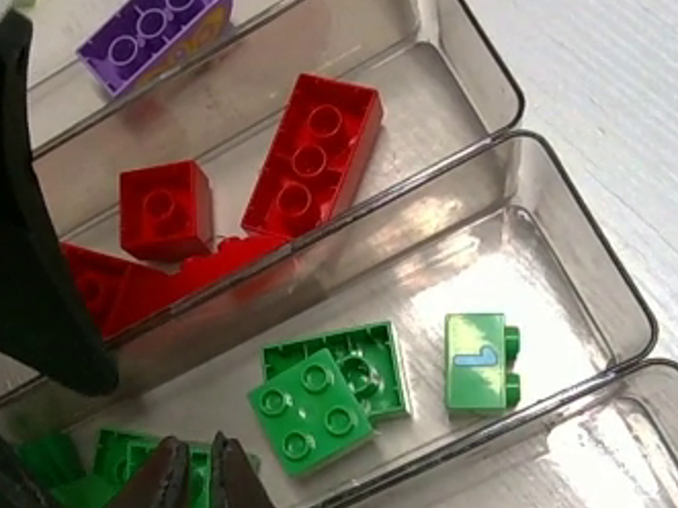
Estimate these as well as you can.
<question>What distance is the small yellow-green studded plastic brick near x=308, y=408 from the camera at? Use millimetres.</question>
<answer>261 millimetres</answer>
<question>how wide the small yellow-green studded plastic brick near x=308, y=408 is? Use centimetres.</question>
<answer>3.0 centimetres</answer>
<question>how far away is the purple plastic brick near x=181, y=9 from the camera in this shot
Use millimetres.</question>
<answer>326 millimetres</answer>
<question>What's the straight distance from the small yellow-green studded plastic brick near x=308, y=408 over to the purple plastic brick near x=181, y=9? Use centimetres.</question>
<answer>17.8 centimetres</answer>
